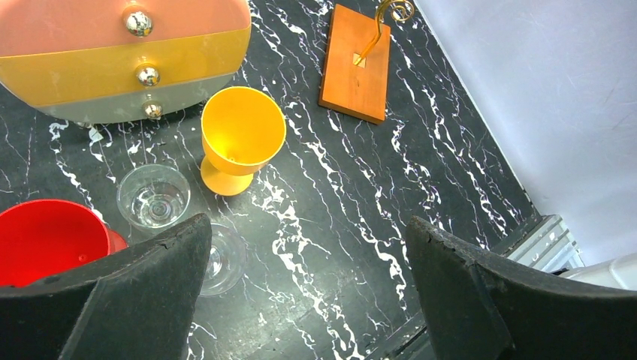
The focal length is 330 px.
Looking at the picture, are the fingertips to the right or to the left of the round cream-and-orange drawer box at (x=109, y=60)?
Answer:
right
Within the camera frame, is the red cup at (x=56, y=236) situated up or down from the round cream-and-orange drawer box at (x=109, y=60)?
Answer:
down
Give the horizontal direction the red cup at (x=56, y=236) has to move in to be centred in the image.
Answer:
right
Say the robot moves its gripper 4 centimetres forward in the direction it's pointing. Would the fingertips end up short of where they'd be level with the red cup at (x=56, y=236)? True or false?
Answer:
true
